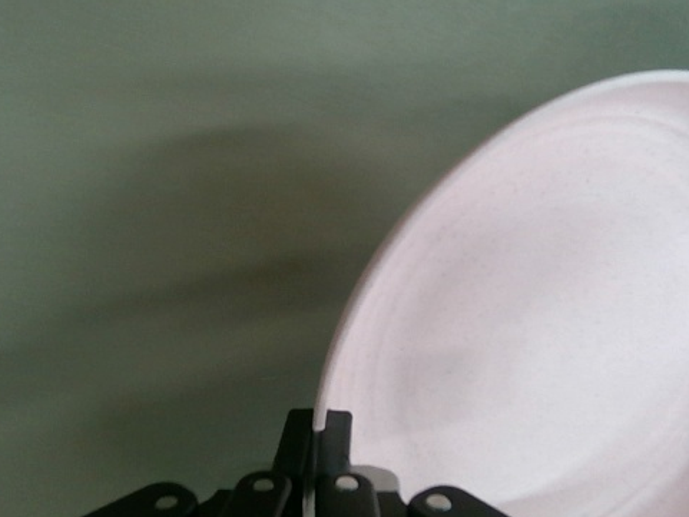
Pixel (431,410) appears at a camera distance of 193 millimetres.
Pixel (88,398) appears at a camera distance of 262 millimetres.
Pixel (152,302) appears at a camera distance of 263 millimetres.
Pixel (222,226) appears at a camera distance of 266 millimetres.
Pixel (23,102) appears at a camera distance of 219 millimetres.
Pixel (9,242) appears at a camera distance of 231 millimetres.
